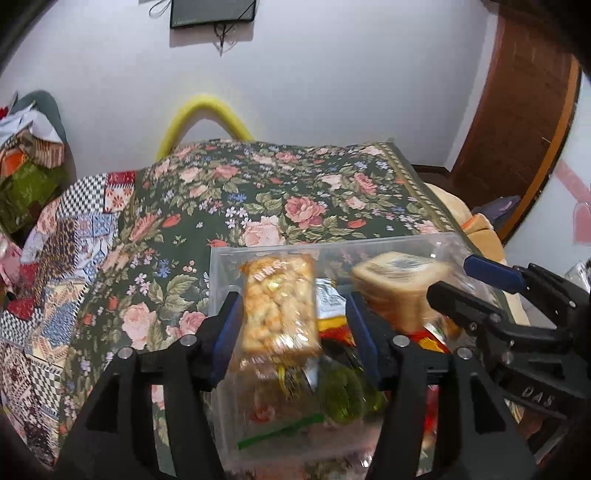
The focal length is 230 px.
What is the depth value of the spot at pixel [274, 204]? 12.0 inches
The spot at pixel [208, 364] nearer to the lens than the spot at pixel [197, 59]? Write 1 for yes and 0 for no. 1
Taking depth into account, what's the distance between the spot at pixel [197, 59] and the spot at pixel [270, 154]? 32.4 inches
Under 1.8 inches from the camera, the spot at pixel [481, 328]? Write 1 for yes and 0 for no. 0
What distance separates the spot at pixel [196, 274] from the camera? 8.7 inches
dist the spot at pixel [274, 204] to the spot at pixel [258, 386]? 9.0 inches
